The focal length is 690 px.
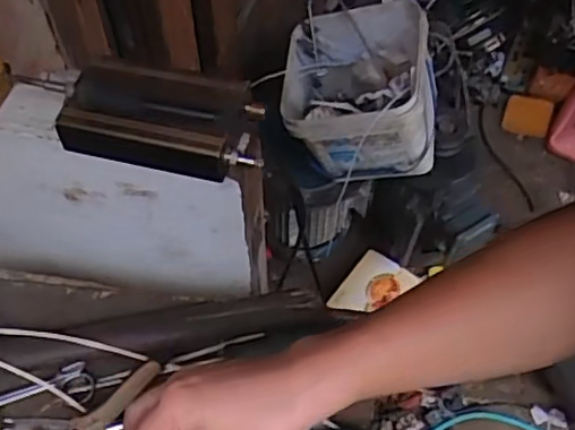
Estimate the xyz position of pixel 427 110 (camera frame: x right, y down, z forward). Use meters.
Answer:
(0.205, -0.155, 1.041)

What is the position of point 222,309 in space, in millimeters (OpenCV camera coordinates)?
(-58, 83, 592)

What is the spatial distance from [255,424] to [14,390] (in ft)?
0.951

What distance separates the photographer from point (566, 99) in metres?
1.618

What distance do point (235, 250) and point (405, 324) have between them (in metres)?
0.280

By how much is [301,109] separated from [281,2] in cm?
27.5

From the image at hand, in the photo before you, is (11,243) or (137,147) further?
(11,243)

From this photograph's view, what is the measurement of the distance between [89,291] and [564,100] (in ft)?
4.332

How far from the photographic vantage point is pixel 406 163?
1.126 metres

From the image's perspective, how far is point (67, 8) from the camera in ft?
2.933

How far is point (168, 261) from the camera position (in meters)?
0.720

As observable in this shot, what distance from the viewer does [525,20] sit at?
1682 mm

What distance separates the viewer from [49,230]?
2.370ft

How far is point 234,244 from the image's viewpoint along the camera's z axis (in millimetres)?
657

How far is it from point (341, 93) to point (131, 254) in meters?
0.511

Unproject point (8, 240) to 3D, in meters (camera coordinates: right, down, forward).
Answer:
(-0.321, 0.029, 0.765)

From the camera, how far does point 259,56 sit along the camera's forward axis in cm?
127.6

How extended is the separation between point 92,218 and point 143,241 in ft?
0.184

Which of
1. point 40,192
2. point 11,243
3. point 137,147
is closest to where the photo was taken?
point 137,147

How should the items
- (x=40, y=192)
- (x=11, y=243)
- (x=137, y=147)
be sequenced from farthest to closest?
(x=11, y=243), (x=40, y=192), (x=137, y=147)

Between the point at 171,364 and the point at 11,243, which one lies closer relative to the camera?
the point at 171,364

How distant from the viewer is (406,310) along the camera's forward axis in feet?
1.392
